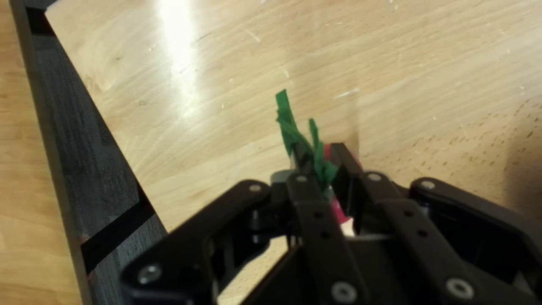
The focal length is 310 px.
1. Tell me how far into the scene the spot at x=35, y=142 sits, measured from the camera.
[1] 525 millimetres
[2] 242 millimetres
[1] 525 millimetres
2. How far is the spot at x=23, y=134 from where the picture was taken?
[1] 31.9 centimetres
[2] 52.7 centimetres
[2] 52.7 centimetres
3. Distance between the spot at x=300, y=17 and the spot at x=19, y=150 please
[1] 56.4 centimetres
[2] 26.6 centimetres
[1] 56.4 centimetres
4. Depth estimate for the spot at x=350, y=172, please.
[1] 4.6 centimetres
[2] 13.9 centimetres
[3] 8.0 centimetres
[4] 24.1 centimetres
[2] 13.9 centimetres
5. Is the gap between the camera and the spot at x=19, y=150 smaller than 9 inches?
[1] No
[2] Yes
[1] No
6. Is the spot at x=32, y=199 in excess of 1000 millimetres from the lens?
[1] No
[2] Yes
[1] No
